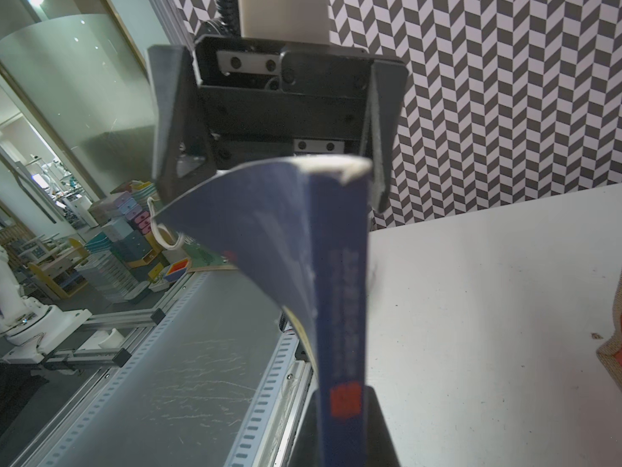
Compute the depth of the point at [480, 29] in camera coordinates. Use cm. Its depth is about 47.4 centimeters.
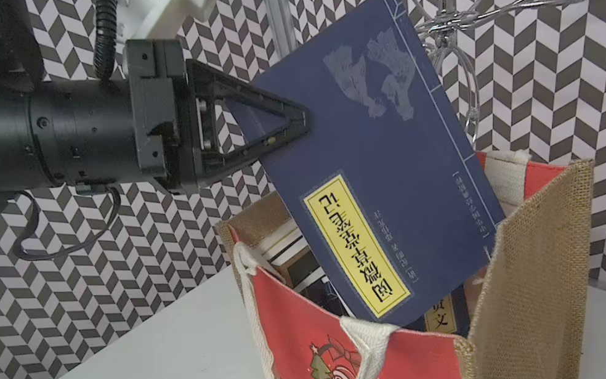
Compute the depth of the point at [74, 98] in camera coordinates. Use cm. Its depth is about 23.0 centimeters.
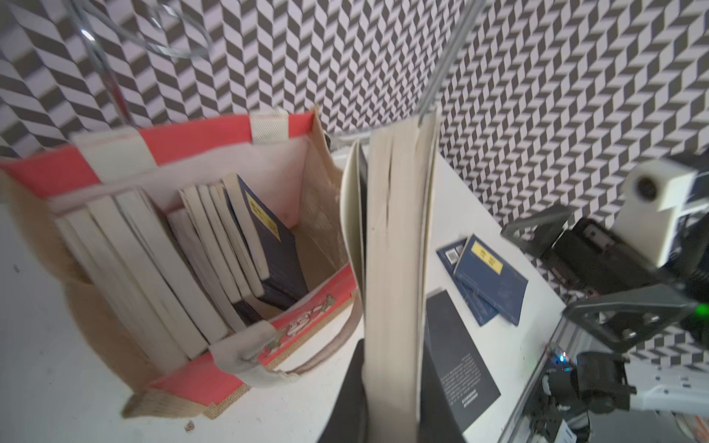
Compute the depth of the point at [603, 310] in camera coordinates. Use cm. Its depth is about 19.1 centimeters.
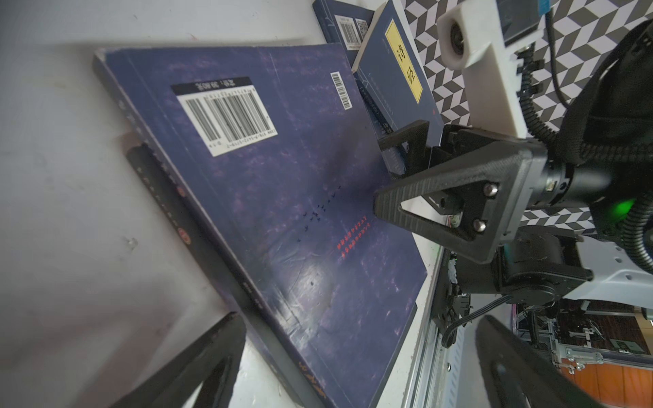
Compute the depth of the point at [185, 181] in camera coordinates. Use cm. Its depth is about 9.6 centimeters.
